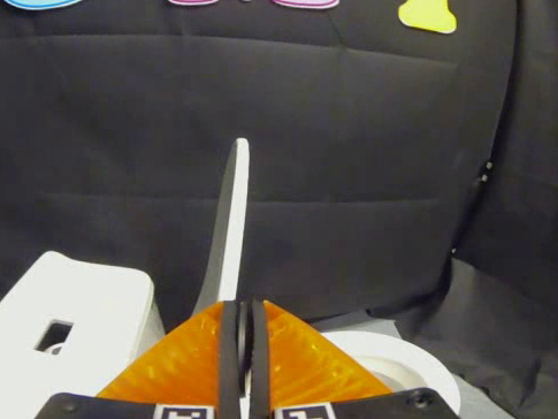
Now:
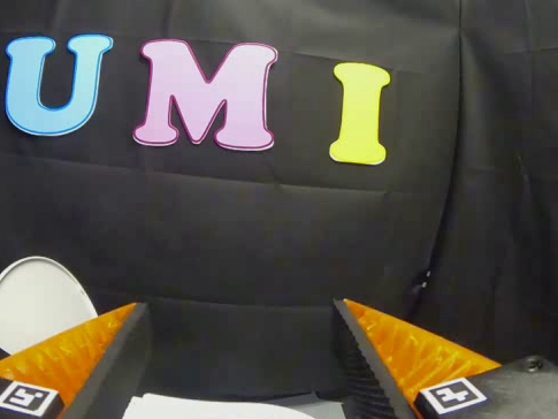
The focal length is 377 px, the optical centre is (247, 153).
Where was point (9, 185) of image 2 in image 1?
[6, 79]
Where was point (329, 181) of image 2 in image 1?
[399, 48]
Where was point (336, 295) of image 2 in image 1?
[410, 187]
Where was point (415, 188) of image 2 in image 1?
[484, 65]
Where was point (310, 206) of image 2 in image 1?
[380, 80]
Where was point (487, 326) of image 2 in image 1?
[556, 226]
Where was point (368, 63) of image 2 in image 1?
out of view
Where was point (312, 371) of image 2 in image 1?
[374, 278]
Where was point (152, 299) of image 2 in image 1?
[196, 206]
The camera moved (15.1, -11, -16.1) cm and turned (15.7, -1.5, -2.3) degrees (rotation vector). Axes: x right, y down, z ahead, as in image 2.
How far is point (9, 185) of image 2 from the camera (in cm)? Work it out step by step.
In image 1: (6, 79)
Lens distortion: too large to triangulate
Depth by eye ≈ 86.1 cm
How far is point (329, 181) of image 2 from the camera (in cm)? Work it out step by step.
In image 1: (399, 48)
Lens distortion: too large to triangulate
Depth by eye ≈ 94.5 cm
